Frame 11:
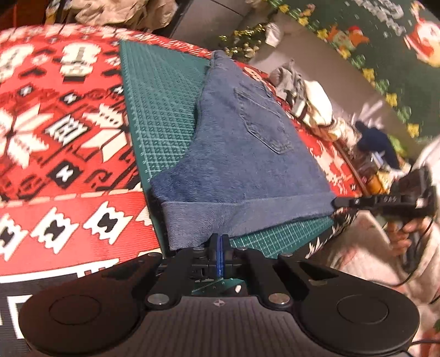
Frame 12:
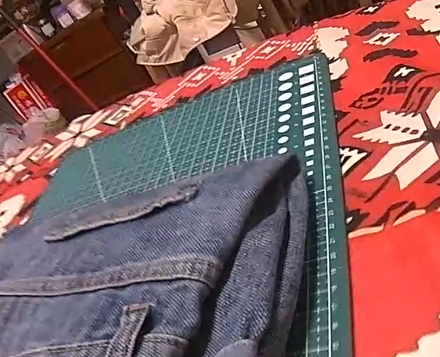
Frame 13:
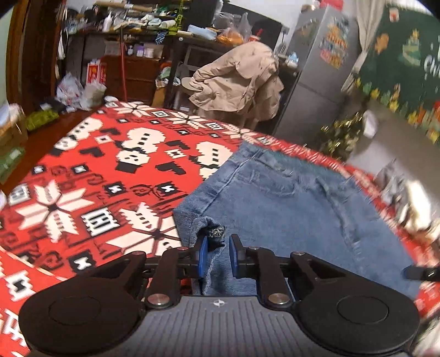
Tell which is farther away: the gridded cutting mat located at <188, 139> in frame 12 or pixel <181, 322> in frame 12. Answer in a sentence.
Looking at the gridded cutting mat located at <188, 139> in frame 12 and pixel <181, 322> in frame 12, the one further back is the gridded cutting mat located at <188, 139> in frame 12.
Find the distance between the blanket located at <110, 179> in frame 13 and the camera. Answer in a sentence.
The camera sees the blanket located at <110, 179> in frame 13 at a depth of 23.9 cm.
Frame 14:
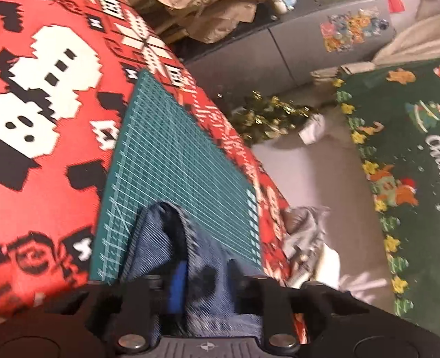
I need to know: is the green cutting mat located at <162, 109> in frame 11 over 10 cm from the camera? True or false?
true
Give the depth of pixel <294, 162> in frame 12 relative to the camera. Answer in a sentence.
Relative to the camera, pixel <294, 162> in frame 12 sits at a depth of 25.4 cm.
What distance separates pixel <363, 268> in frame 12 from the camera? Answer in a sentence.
The depth of pixel <363, 268> in frame 12 is 20.3 cm.
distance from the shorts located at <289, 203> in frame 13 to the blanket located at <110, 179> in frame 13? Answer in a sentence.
The Euclidean distance from the shorts located at <289, 203> in frame 13 to the blanket located at <110, 179> in frame 13 measures 25.5 cm.
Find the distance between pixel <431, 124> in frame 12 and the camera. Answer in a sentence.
Judging by eye, pixel <431, 124> in frame 12 is 25.8 cm from the camera.
